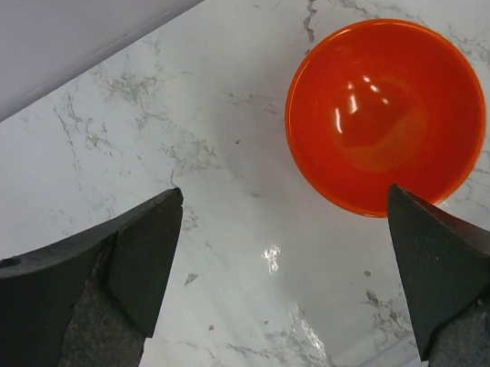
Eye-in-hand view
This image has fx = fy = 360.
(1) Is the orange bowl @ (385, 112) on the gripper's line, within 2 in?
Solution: No.
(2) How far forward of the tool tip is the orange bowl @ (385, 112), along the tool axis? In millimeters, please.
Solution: 84
